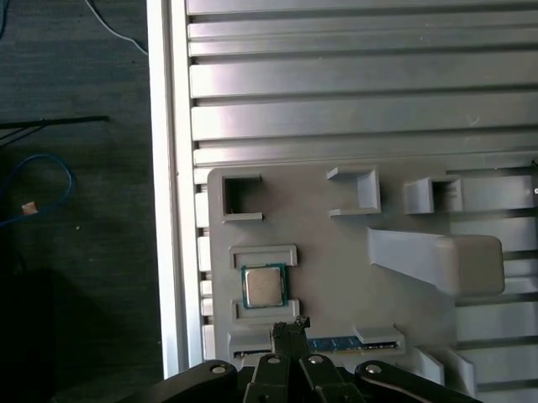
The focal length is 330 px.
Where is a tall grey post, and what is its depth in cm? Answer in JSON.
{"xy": [437, 256], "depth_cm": 17.1}
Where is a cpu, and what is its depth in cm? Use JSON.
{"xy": [264, 286], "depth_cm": 28.3}
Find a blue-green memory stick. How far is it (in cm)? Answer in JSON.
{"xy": [349, 343], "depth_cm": 28.2}
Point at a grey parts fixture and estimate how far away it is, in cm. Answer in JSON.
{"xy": [336, 269], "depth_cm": 29.8}
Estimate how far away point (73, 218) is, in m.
1.139
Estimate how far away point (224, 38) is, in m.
0.312
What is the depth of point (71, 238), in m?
1.135
